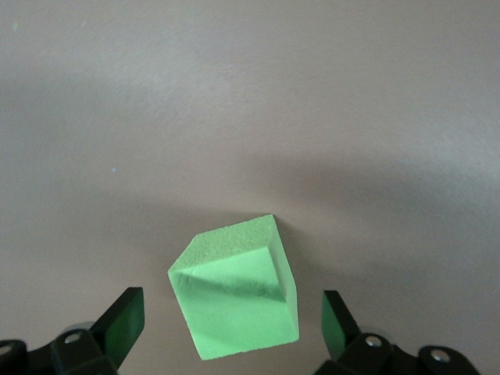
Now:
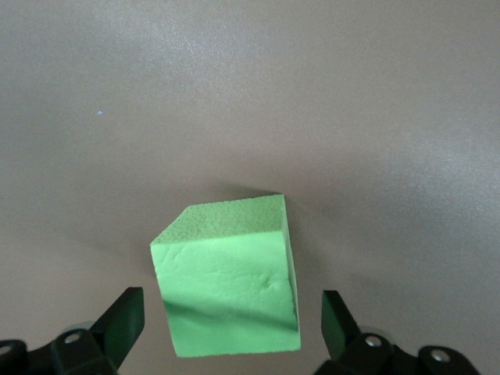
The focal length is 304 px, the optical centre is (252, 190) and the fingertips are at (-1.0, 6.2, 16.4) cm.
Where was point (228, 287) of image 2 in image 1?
[233, 298]
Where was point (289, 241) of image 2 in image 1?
[283, 252]
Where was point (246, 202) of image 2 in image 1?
[242, 225]
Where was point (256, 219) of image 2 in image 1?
[248, 239]
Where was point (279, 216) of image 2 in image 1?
[266, 234]
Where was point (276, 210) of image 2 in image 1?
[264, 229]
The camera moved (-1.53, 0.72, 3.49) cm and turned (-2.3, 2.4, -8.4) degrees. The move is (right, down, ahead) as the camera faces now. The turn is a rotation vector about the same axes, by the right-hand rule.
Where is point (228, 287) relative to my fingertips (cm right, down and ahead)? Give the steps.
Same point in image 1: (233, 298)
Lens distortion: small
Corrected for the turn = (233, 298) rotated by (2.3, -2.4, 8.4) degrees = (206, 280)
Parallax in x = 206 − 228 = -22 px
Pixels from centre = 206 − 252 = -46 px
Depth = (focal length × move right − pixels from centre × move ahead) / parallax = (304 × (-1.53) − (-46) × 3.49) / (-22) = (-465.12 − (-160.54)) / (-22) = -304.58 / (-22) = 13.8 cm
Right of the camera = (x − centre x) × depth / focal length = (228 − 252) × 13.8 / 304 = -1.1 cm
Down from the camera = (y − centre y) × depth / focal length = (287 − 190) × 13.8 / 304 = 4.4 cm
From the fingertips = (right, down, depth) − fingertips = (-1.1, 4.4, 13.8) − (-1.0, 6.2, 16.4) = (-0.1, -1.8, -2.6) cm
Between the fingers? no
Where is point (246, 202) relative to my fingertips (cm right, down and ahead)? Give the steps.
Same point in image 1: (242, 225)
Lens distortion: small
Corrected for the turn = (242, 225) rotated by (2.3, -2.4, 8.4) degrees = (225, 210)
Parallax in x = 225 − 246 = -21 px
Pixels from centre = 225 − 252 = -27 px
Depth = (focal length × move right − pixels from centre × move ahead) / parallax = (304 × (-1.53) − (-27) × 3.49) / (-21) = (-465.12 − (-94.23)) / (-21) = -370.89 / (-21) = 17.7 cm
Right of the camera = (x − centre x) × depth / focal length = (246 − 252) × 17.7 / 304 = -0.3 cm
Down from the camera = (y − centre y) × depth / focal length = (202 − 190) × 17.7 / 304 = 0.7 cm
From the fingertips = (right, down, depth) − fingertips = (-0.3, 0.7, 17.7) − (-1.0, 6.2, 16.4) = (0.7, -5.5, 1.3) cm
Between the fingers? no
